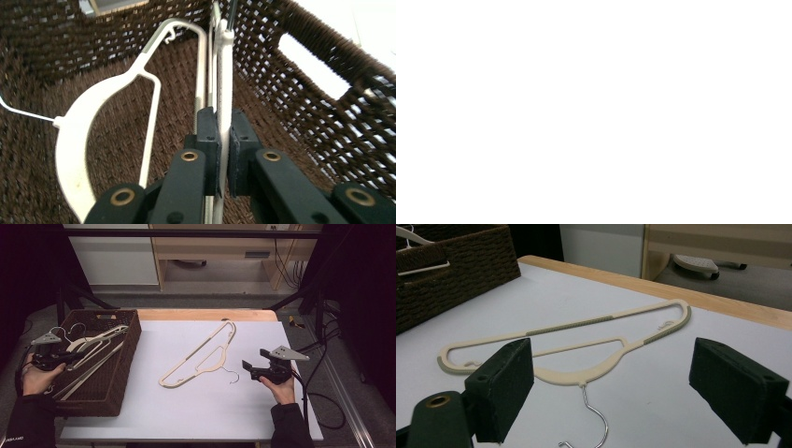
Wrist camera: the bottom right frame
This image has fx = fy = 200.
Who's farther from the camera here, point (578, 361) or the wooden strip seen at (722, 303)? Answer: The wooden strip seen at (722, 303).
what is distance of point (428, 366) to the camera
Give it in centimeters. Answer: The camera is 29.7 cm from point (428, 366).
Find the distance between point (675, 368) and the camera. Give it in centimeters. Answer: Point (675, 368) sits about 26.2 cm away.
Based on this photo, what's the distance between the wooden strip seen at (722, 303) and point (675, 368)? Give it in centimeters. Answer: Roughly 22.4 cm.
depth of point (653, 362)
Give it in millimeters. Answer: 272 mm from the camera.
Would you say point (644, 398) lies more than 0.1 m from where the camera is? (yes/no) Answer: Yes.
